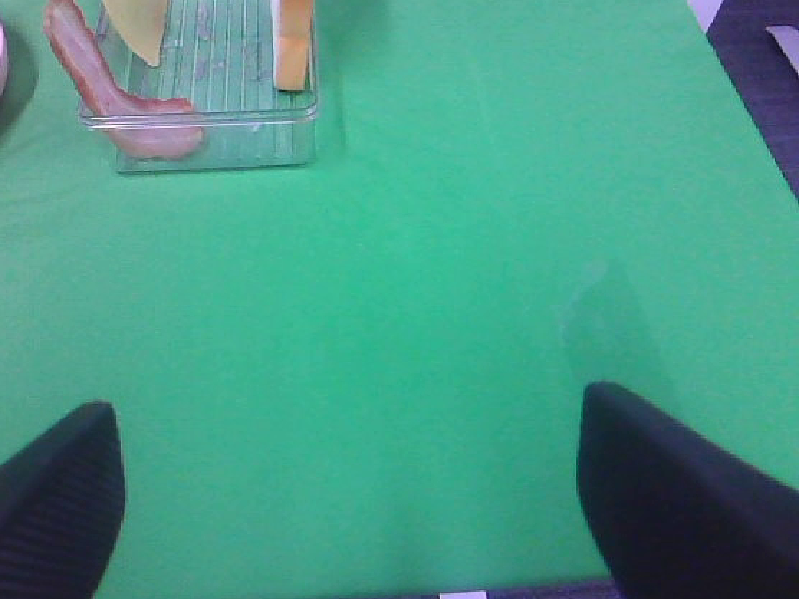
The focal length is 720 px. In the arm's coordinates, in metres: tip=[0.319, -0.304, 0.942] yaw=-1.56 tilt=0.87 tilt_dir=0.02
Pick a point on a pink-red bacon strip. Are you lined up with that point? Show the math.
Pink-red bacon strip: at (66, 29)
Going straight down, the gripper lands at: (331, 571)
Error right in the picture ≈ -0.140 m
Error up in the picture ≈ 0.261 m
Picture right, in the arm's axes = (cos(yaw), sin(yaw)) = (cos(-1.56), sin(-1.56)) = (0.011, -1.000)
Picture up, in the arm's axes = (-sin(yaw), cos(yaw)) = (1.000, 0.011)
Move = error right · picture right + error up · picture up = -0.140 · (0.011, -1.000) + 0.261 · (1.000, 0.011) = (0.259, 0.143) m
New position = tip + move = (0.319, -0.304) + (0.259, 0.143) = (0.578, -0.161) m
Length of the move = √(0.259² + 0.143²) = 0.296 m
Lined up (within 0.02 m)? 0.296 ≥ 0.02, so no
